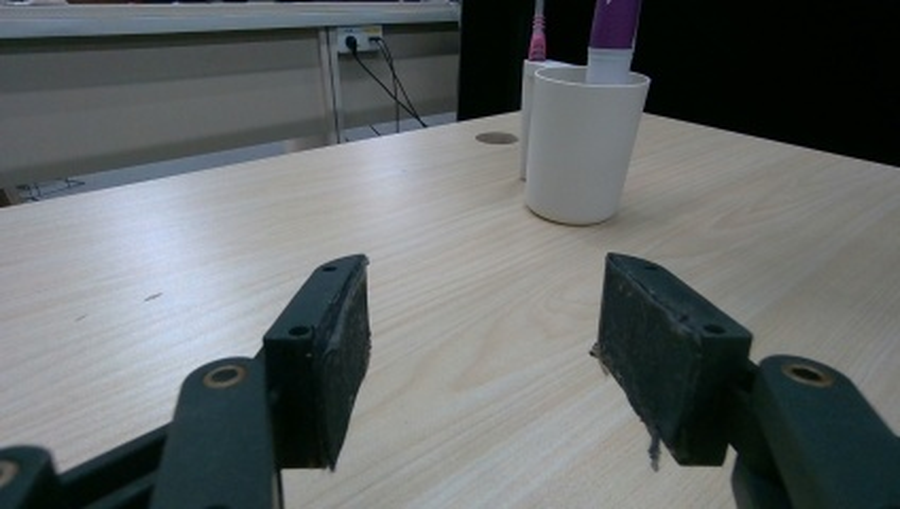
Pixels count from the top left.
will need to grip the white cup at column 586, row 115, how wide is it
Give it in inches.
~2.6 inches
